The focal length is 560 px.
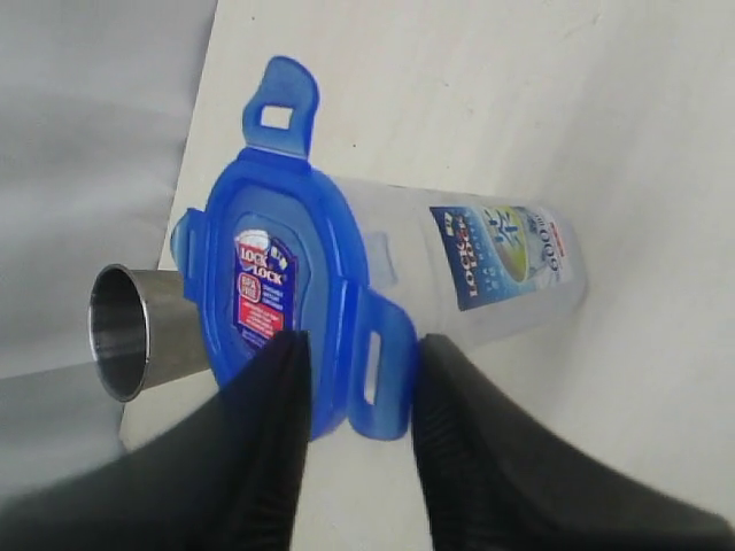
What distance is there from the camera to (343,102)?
0.417m

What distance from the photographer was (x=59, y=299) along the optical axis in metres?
0.533

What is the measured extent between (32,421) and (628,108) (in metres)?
0.593

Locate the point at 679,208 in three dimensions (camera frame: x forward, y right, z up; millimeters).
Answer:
(259, 142, 19)

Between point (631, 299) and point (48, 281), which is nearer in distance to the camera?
point (631, 299)

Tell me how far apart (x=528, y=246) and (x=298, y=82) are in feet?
0.467

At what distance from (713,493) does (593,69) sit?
205mm

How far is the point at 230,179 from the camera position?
17.1cm

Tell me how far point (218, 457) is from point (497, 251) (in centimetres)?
17.5

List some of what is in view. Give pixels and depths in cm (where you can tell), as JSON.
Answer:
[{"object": "blue lid", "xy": [311, 230], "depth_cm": 14.3}, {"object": "clear container", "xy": [494, 258]}, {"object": "grey metal cup", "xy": [132, 331], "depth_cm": 41.6}]

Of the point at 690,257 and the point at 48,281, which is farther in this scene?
the point at 48,281

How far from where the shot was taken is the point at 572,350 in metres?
0.297

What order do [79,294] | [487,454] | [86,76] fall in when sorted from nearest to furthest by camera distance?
1. [487,454]
2. [86,76]
3. [79,294]

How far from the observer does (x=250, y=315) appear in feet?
0.558

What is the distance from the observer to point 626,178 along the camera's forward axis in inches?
10.84

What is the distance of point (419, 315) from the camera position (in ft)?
0.611

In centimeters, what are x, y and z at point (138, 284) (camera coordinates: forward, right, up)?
(34.2, -13.7, -2.1)

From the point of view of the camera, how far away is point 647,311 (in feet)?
0.887
